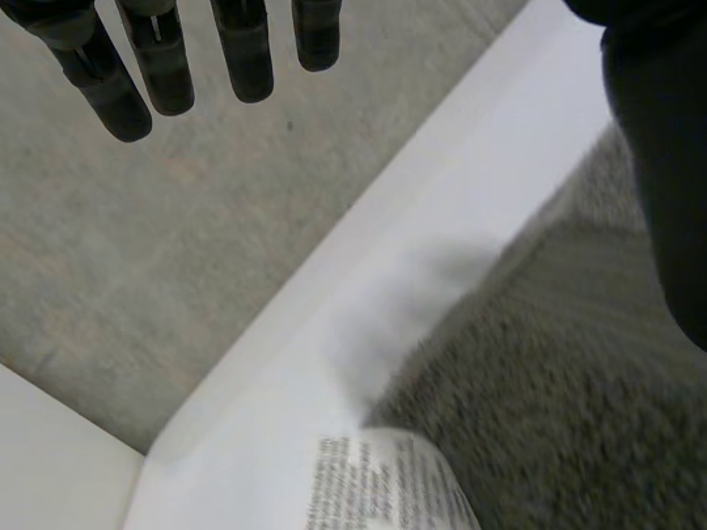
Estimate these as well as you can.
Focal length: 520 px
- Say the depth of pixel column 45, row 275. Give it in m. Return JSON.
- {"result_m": 0.484}
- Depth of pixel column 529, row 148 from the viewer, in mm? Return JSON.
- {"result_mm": 260}
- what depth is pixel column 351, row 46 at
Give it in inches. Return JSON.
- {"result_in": 19.8}
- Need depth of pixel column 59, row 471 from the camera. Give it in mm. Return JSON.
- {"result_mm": 413}
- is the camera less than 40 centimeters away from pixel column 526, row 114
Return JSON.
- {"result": true}
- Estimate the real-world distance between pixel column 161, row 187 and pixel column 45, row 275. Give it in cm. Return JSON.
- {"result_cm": 14.2}
